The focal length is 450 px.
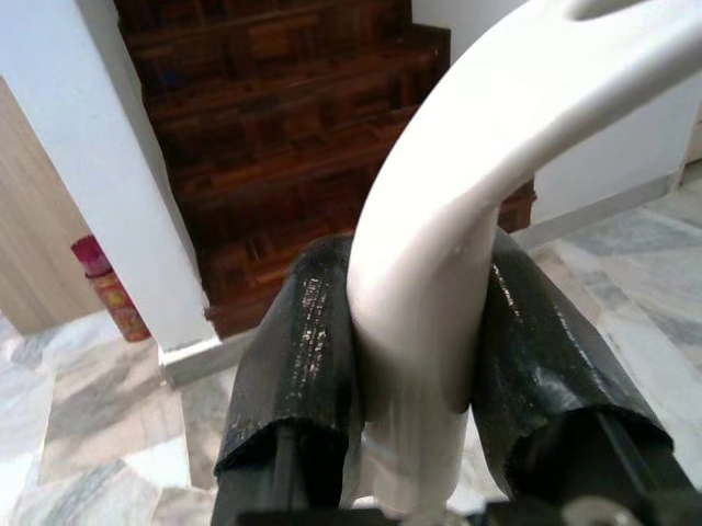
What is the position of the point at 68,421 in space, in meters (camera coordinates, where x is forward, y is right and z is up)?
(1.055, -0.674, -0.394)

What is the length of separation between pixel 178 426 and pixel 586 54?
3.593 ft

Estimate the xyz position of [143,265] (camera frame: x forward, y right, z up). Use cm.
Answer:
(90.9, -42.7, -1.9)

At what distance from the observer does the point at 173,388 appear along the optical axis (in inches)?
42.71

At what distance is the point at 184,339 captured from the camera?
104.0cm

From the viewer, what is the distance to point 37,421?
3.523 ft

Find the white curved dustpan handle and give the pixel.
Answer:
[461, 219]

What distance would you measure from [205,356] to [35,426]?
1.433 ft

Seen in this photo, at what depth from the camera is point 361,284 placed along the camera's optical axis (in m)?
0.063

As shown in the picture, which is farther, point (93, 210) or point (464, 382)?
point (93, 210)

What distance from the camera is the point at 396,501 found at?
87 millimetres

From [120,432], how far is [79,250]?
1.507ft

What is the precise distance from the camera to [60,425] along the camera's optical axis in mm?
1049

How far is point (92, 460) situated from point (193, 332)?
1.101ft

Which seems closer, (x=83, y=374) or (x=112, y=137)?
(x=112, y=137)

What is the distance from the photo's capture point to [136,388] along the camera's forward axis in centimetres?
111.0

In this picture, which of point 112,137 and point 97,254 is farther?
point 97,254

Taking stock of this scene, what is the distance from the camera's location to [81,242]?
1.126 m
